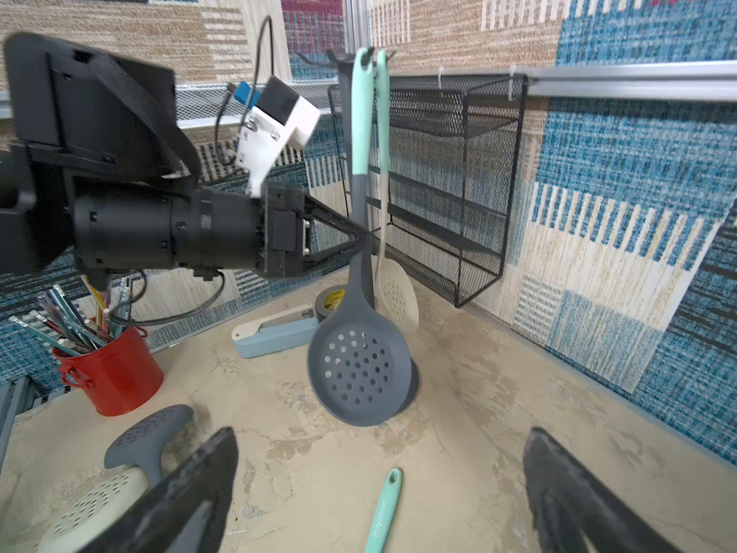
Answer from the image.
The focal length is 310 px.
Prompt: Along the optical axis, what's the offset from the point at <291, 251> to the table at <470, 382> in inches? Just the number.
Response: 9.5

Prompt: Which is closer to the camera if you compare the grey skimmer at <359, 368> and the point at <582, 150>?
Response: grey skimmer at <359, 368>

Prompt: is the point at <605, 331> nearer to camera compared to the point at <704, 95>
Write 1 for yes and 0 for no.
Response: 0

